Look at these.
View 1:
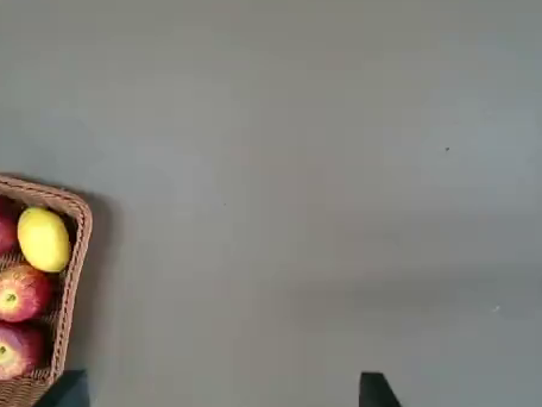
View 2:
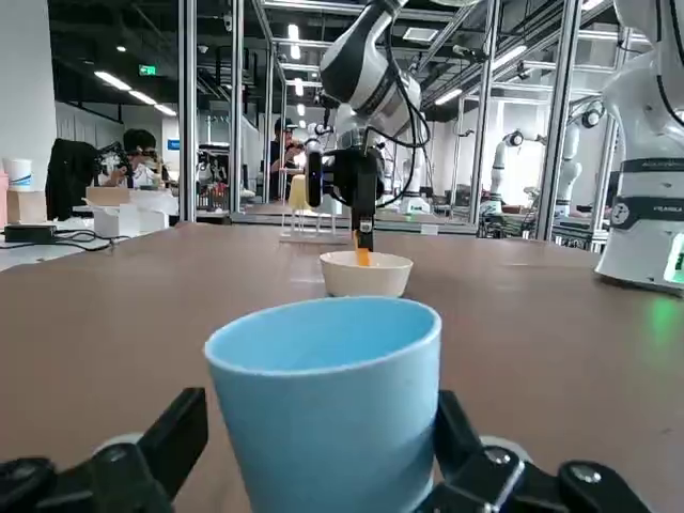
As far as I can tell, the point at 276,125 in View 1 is 0.619 m from the camera.
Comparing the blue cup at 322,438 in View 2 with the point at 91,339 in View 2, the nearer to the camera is the blue cup at 322,438 in View 2.
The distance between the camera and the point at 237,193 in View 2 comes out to 1.995 m.
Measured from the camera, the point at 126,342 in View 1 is 0.615 m away.
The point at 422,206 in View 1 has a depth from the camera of 0.625 m.
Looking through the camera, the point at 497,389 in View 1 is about 0.631 m away.
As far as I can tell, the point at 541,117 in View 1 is 0.629 m from the camera.
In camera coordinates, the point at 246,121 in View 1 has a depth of 0.618 m.
